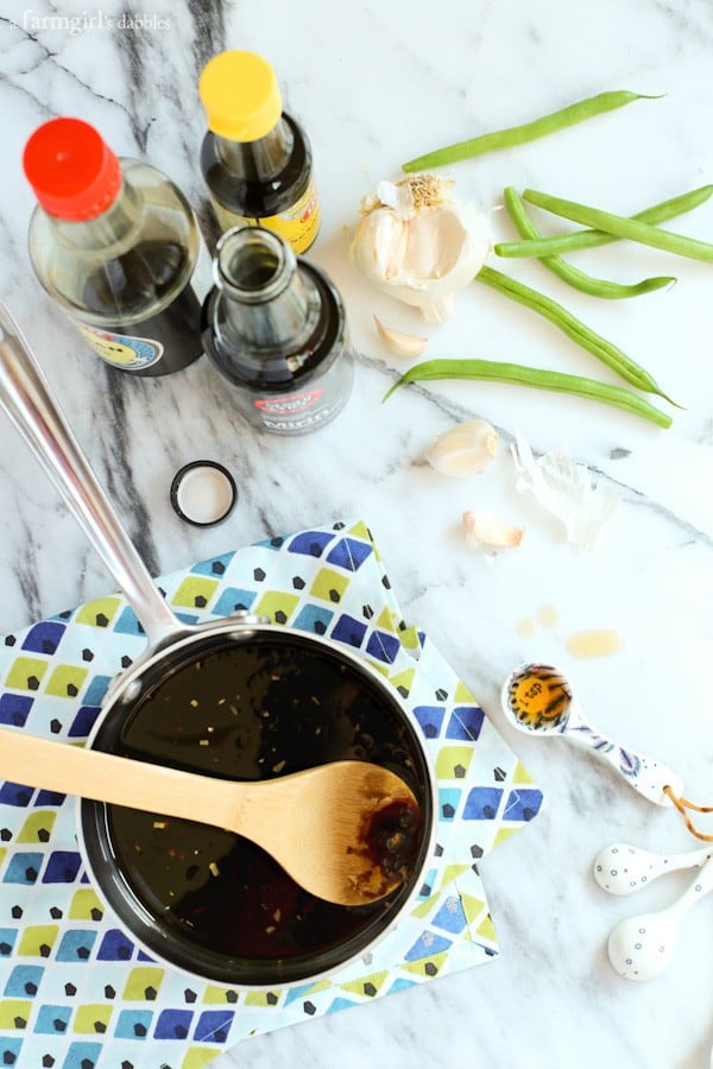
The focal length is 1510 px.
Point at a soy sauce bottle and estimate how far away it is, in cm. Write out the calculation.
Pixel: (113, 250)
Endpoints: (54, 119), (172, 371)
Apparent span = √((172 - 54)² + (371 - 119)²) = 278 px
Real span ≈ 10.4 cm
Distance = focal length · real span / apparent span = 1510 · 10.4 / 278 = 56.5 cm
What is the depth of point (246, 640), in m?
0.61
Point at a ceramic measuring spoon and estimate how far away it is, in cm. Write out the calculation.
Pixel: (567, 719)
Endpoints: (508, 678), (679, 792)
Apparent span = √((679 - 508)² + (792 - 678)²) = 206 px
Real span ≈ 8.8 cm
Distance = focal length · real span / apparent span = 1510 · 8.8 / 206 = 64.5 cm
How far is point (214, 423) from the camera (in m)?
0.66
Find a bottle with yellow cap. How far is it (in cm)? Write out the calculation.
Pixel: (256, 152)
Endpoints: (222, 52), (296, 252)
Apparent span = √((296 - 222)² + (252 - 52)²) = 213 px
Real span ≈ 8.3 cm
Distance = focal length · real span / apparent span = 1510 · 8.3 / 213 = 58.8 cm
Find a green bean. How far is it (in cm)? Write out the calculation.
Pixel: (535, 381)
Endpoints: (411, 367), (670, 419)
Apparent span = √((670 - 411)² + (419 - 367)²) = 264 px
Real span ≈ 11.5 cm
Distance = focal length · real span / apparent span = 1510 · 11.5 / 264 = 65.8 cm
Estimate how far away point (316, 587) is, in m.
0.65
